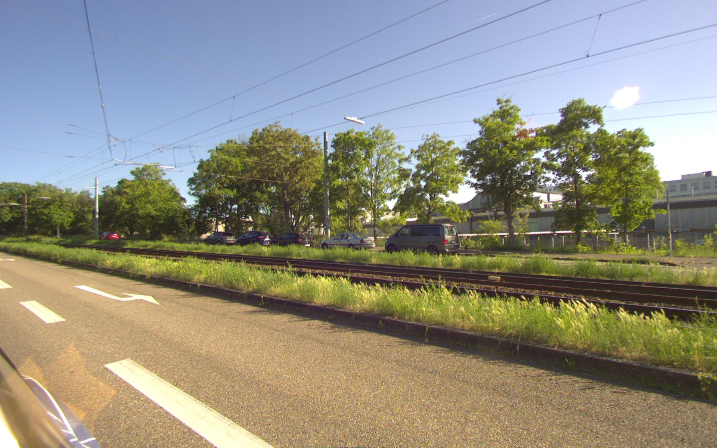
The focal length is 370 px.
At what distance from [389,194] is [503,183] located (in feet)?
39.6

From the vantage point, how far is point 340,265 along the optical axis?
50.9 ft

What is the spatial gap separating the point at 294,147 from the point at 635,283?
103 feet

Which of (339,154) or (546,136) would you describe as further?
(339,154)

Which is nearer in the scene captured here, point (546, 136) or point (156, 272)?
point (156, 272)

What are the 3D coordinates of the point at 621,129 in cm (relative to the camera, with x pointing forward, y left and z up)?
(2335, -1682, 567)

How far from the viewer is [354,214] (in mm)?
40568

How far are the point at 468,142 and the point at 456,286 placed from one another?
61.4ft

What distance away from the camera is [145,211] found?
6366 centimetres

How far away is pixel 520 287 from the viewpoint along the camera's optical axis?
870cm

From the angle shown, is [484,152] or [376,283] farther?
[484,152]

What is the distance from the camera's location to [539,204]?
80.4ft

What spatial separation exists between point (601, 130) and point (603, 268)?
18226mm

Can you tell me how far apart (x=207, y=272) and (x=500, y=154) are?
888 inches

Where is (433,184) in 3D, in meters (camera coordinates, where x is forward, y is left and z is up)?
(31.65, -6.80, 3.12)

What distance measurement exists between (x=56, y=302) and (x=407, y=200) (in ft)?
88.7

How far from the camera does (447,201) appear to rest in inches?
1308

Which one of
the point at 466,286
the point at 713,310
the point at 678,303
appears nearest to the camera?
the point at 713,310

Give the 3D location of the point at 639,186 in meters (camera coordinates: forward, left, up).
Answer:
(22.94, -17.67, 2.18)

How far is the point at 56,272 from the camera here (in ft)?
47.0

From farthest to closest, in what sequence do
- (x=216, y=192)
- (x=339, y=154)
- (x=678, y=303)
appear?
(x=216, y=192) → (x=339, y=154) → (x=678, y=303)

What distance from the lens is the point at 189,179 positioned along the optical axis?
150 feet

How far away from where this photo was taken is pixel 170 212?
2464 inches
